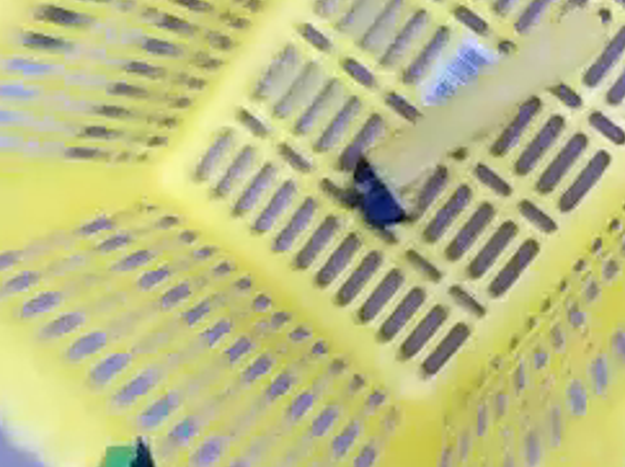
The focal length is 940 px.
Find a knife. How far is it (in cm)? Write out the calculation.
Pixel: (471, 117)
Opposite edges: (361, 205), (592, 10)
Size in pixels = √((592 - 361)² + (205 - 10)²) = 302 px
Physical size ≈ 14.2 cm
Distance = focal length · physical size / size in pixels = 940 · 14.2 / 302 = 44.2 cm
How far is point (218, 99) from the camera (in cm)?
46.7
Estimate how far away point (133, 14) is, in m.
0.36
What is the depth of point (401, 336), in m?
0.45
